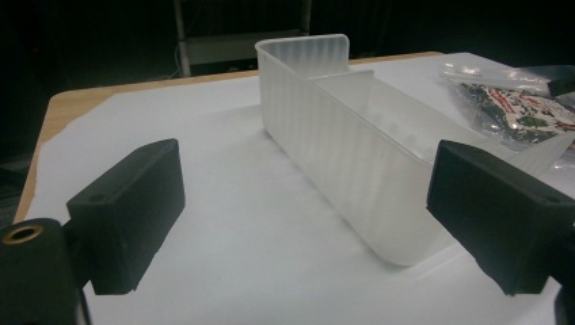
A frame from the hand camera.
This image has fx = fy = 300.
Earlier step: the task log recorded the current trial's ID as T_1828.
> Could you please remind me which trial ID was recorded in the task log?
The recorded trial ID was T_1828.
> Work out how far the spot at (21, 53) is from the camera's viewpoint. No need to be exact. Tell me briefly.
Maybe 44 inches.
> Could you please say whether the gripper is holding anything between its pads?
No, it isn't.
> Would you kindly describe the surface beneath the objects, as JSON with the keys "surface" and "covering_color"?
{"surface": "table", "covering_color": "white"}
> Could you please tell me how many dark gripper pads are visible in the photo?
Two pads
